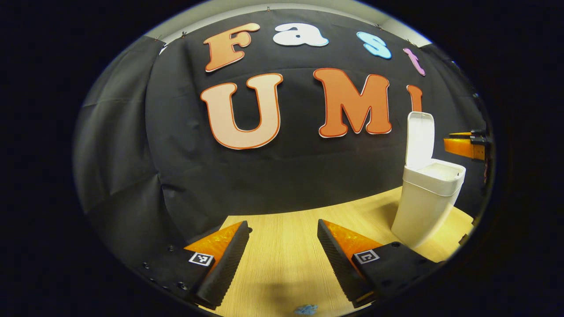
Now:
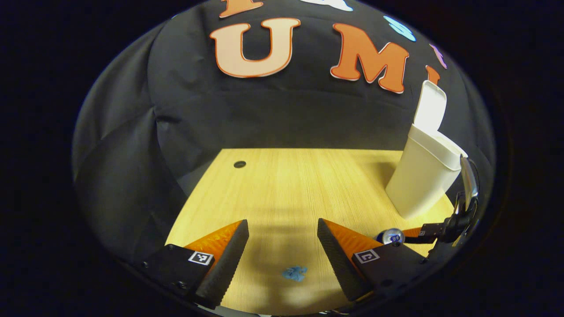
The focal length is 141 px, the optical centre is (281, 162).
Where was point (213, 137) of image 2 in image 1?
[218, 205]
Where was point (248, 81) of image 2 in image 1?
[244, 152]
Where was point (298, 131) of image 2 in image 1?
[299, 195]
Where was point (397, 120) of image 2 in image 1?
[392, 160]
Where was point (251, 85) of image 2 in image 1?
[247, 157]
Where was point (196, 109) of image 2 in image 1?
[199, 179]
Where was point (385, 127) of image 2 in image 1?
[382, 171]
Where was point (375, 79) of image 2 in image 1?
[362, 127]
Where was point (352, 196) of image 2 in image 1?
hidden
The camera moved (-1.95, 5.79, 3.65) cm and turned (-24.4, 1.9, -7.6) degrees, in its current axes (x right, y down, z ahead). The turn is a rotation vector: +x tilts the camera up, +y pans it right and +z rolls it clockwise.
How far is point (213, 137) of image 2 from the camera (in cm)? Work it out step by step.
In image 1: (218, 205)
Lens distortion: too large to triangulate
Depth ~ 58.7 cm
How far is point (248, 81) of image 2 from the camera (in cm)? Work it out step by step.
In image 1: (244, 152)
Lens distortion: too large to triangulate
Depth ~ 42.7 cm
